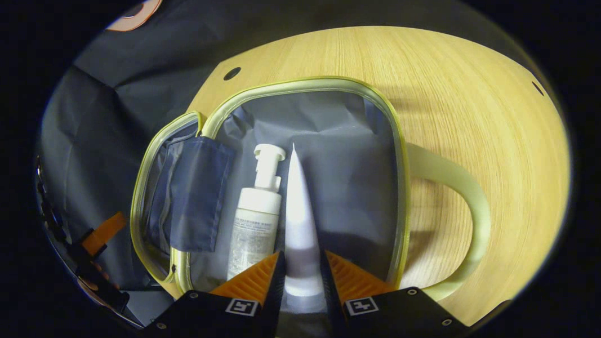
Prompt: the camera and the white tube at pixel 299,221 less than 29 cm apart? Return a boolean.
Response: true

Prompt: the camera and the white pump bottle at pixel 255,221 less than 10 cm apart? Return a boolean.
Response: false

Prompt: the camera and pixel 195,112 less than 10 cm apart? Return a boolean.
Response: false

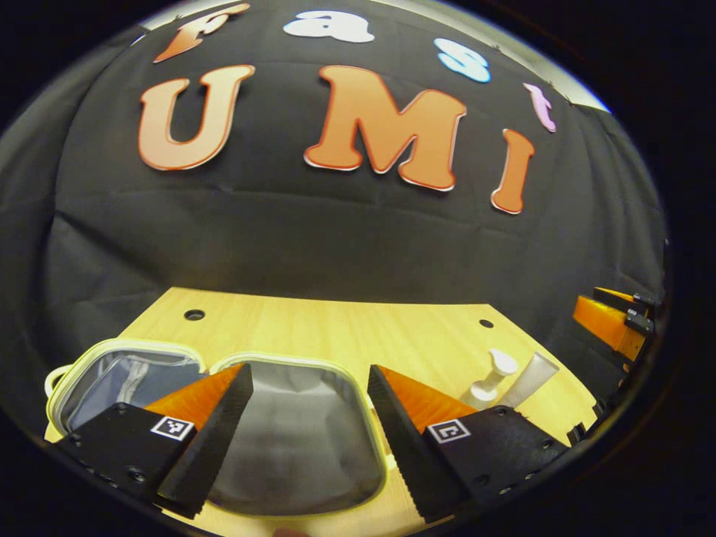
Prompt: the camera and the tabletop at pixel 321,328 less than 90 cm apart? Return a boolean.
Response: true

Prompt: the camera and the suitcase at pixel 291,440 less than 50 cm apart? Return a boolean.
Response: true

Prompt: the camera and pixel 274,366 less than 50 cm apart? Return a boolean.
Response: true

